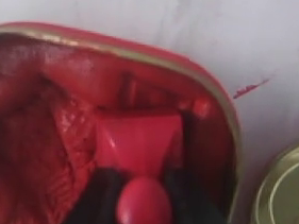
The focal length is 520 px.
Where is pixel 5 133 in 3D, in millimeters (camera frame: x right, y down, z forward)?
(-41, 6, 148)

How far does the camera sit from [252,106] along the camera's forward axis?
171mm

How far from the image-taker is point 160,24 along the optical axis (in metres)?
0.16

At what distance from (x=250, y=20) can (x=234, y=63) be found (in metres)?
0.01

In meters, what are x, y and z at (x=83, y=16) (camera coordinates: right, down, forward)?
(-0.020, -0.030, 0.161)

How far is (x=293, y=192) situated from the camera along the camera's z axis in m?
0.17

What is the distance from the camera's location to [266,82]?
0.559 feet

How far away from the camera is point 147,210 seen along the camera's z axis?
99 mm

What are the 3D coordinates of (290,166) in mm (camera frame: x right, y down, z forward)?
(45, 17, 173)

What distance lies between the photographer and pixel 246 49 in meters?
0.17

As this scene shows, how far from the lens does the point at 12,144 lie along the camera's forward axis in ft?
0.49

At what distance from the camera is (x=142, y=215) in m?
0.10

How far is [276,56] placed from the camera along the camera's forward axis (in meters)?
0.17
